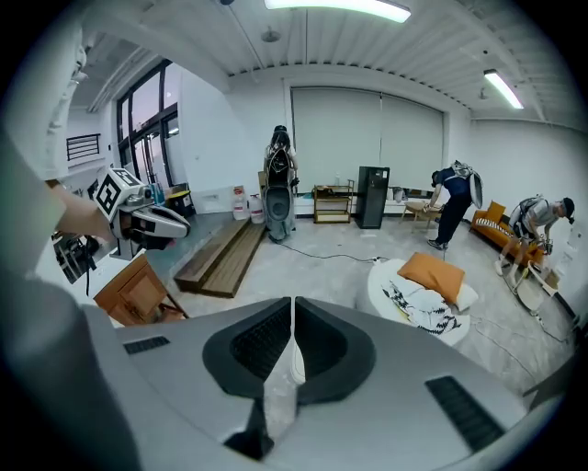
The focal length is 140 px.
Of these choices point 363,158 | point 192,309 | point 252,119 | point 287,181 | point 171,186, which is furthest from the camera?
point 171,186

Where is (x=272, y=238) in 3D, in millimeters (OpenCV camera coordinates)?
(-358, 77, 2152)

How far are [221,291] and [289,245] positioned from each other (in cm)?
110.1

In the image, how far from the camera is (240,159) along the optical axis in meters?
2.41

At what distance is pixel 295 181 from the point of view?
1793 mm

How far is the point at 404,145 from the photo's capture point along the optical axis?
7.108 ft

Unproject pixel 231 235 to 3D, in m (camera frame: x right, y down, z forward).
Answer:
(-0.945, 0.032, 1.947)

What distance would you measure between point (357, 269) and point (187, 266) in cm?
193.2

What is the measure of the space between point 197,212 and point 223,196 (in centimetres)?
85.0

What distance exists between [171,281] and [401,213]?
13.443ft

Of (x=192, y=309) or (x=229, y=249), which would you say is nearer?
(x=192, y=309)

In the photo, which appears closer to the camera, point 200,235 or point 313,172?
point 200,235

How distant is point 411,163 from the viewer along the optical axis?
230.0 centimetres

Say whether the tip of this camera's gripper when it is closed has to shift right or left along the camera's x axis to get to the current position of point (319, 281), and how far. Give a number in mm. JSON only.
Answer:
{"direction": "right", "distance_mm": 250}

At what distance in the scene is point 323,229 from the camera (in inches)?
94.14

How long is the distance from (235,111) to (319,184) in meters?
2.16

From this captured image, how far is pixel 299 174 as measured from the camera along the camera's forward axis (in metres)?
2.61

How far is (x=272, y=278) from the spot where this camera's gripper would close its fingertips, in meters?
1.44

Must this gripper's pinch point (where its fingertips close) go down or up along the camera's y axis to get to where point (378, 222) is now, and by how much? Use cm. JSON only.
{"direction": "up", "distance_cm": 25.5}

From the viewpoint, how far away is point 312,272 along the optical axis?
58.92 inches

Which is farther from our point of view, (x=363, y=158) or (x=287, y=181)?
(x=363, y=158)

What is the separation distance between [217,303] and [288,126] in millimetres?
2820

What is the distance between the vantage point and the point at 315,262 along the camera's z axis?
5.398 ft

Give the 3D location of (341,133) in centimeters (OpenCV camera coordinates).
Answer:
(85.8, -187.0, 222.3)

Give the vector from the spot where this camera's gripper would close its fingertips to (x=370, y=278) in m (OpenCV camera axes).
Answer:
(0.629, 0.315, 0.941)

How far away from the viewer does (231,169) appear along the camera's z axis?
249.9cm

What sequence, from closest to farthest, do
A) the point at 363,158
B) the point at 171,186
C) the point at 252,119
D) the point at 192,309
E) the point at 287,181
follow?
the point at 192,309
the point at 287,181
the point at 252,119
the point at 363,158
the point at 171,186
